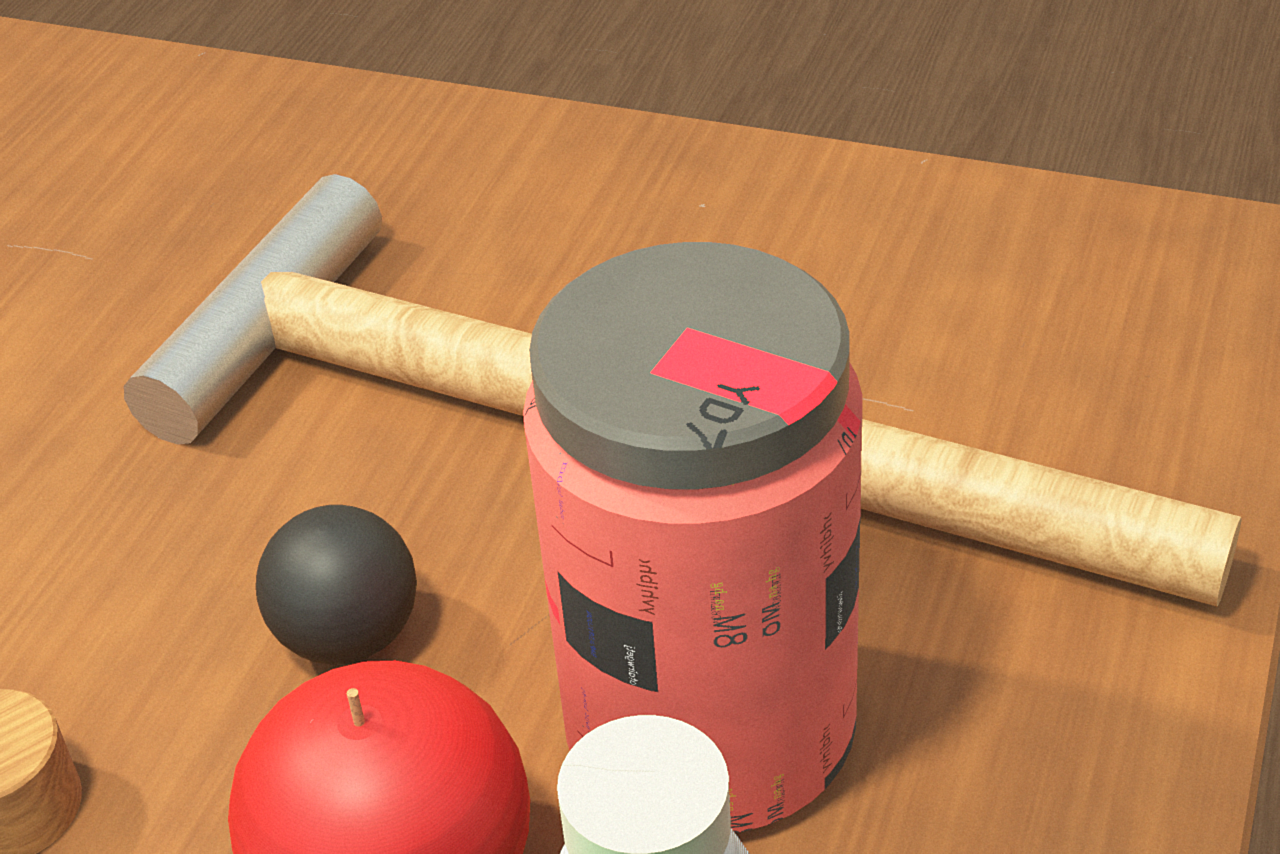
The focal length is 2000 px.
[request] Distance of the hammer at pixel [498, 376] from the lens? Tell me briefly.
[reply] 0.60 metres.
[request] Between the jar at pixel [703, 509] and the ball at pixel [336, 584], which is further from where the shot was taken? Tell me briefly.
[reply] Looks like the ball.
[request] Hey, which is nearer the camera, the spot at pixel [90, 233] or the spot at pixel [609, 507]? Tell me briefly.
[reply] I'd say the spot at pixel [609, 507].
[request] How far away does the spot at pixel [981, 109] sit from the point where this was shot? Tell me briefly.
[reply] Its depth is about 2.18 metres.
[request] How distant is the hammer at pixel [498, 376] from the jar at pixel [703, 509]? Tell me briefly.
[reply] They're about 0.19 metres apart.
